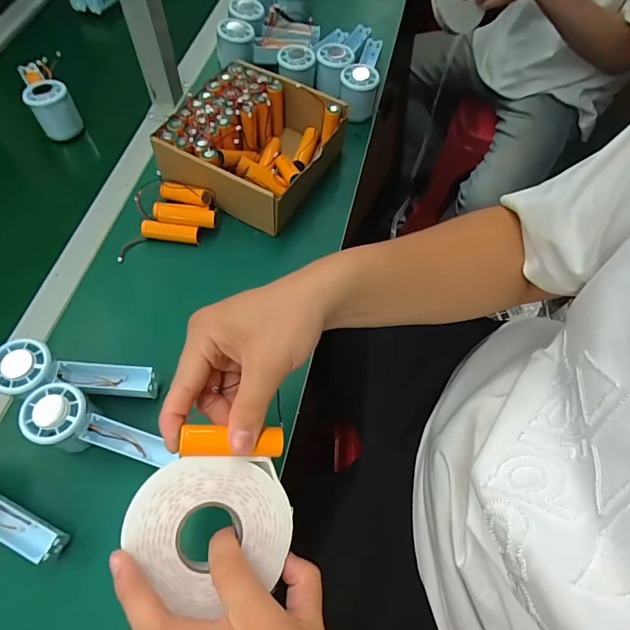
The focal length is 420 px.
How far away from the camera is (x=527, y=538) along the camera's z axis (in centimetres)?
27.3

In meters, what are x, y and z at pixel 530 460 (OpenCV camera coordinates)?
(0.173, 0.118, 0.335)

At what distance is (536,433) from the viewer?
1.170 feet

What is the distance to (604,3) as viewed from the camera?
0.90 metres

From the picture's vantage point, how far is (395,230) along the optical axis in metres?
1.57

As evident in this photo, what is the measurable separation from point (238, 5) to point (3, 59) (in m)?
0.37

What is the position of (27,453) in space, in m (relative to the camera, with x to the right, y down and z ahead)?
(-0.291, 0.141, 0.404)

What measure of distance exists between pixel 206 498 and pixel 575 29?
3.864 feet

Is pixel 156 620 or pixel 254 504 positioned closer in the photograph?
pixel 156 620

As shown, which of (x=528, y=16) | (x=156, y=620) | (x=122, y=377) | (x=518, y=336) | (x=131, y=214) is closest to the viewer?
(x=156, y=620)

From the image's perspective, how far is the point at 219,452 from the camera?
0.921ft

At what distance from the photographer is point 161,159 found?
53.9 cm

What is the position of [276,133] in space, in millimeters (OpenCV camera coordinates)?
(-58, -267, 641)

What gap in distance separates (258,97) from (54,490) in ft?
1.71

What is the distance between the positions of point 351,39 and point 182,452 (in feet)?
2.42

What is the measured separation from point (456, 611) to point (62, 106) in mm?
772

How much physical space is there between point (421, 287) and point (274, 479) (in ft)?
0.66

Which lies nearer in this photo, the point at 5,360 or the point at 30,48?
the point at 5,360

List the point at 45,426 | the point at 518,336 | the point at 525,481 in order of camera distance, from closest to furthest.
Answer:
1. the point at 525,481
2. the point at 45,426
3. the point at 518,336

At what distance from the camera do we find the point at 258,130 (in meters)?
0.60

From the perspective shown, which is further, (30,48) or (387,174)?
(387,174)

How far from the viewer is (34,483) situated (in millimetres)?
388

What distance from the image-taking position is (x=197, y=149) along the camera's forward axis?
0.52m
